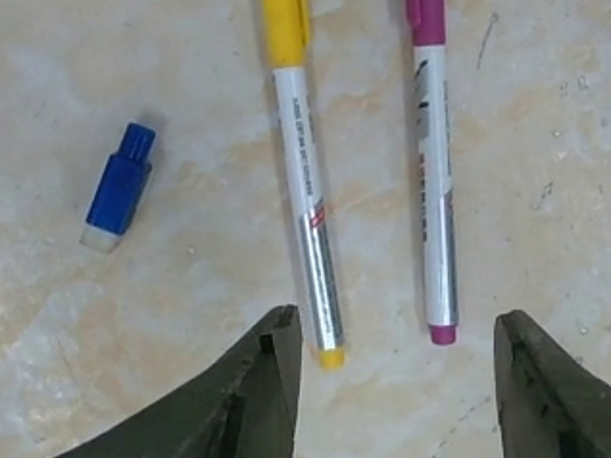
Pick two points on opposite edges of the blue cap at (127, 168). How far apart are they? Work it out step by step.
True span ≈ 3.3 cm
Edges: (105, 229), (142, 128)
Span in the image = √((142 - 105)² + (229 - 128)²) = 108 px
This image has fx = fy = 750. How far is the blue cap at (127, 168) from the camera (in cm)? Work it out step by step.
Depth = focal length · true span / span in the image = 750 · 3.3 / 108 = 22.9 cm
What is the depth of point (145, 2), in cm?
23.0
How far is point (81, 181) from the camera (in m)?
0.237
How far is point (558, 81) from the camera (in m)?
0.255
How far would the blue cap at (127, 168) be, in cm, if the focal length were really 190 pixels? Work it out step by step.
Depth = focal length · true span / span in the image = 190 · 3.3 / 108 = 5.8 cm
